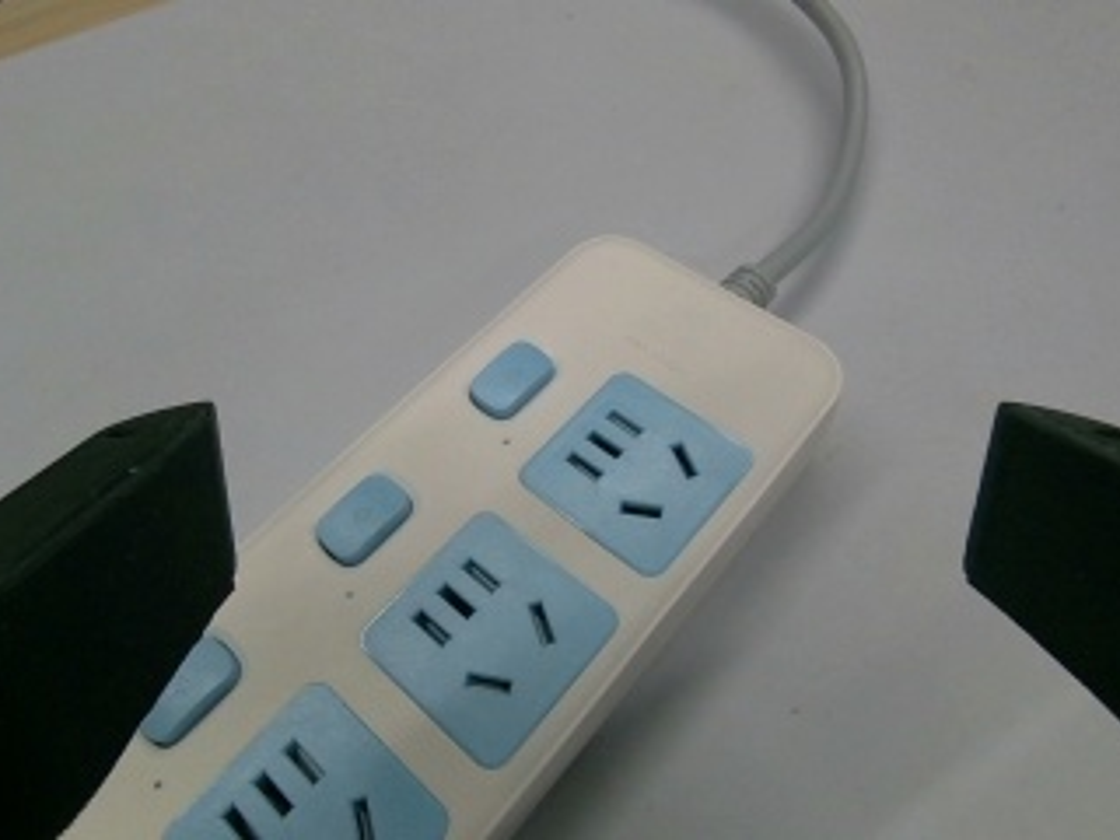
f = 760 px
If someone slid the power strip over to the blue button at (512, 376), would it travel up or down in the frame?
up

Quick one: the blue button narrower than 2.7 cm? Answer yes or no.
yes

